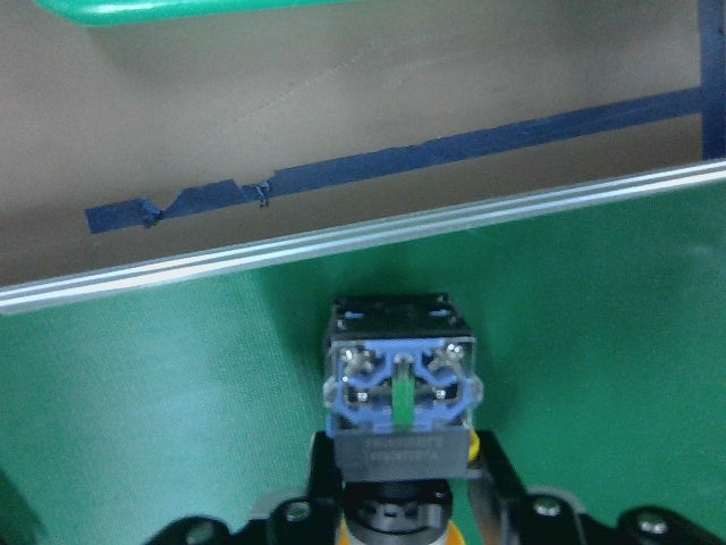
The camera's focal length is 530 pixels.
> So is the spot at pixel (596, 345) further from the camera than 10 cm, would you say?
Yep.
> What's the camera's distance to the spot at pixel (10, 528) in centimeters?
16.1 cm.
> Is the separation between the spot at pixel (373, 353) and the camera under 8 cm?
Nope.
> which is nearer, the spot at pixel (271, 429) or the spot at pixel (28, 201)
The spot at pixel (271, 429).
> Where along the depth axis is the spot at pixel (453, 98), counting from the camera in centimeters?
20.0 cm.
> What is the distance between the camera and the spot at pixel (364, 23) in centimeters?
19.1 cm.
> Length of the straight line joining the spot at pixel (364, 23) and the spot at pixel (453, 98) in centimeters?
4.2 cm.
